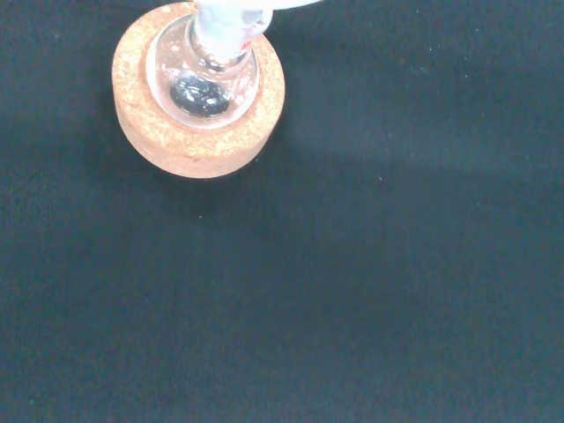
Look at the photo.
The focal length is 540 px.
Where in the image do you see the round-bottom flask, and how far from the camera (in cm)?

(212, 75), 23.1 centimetres

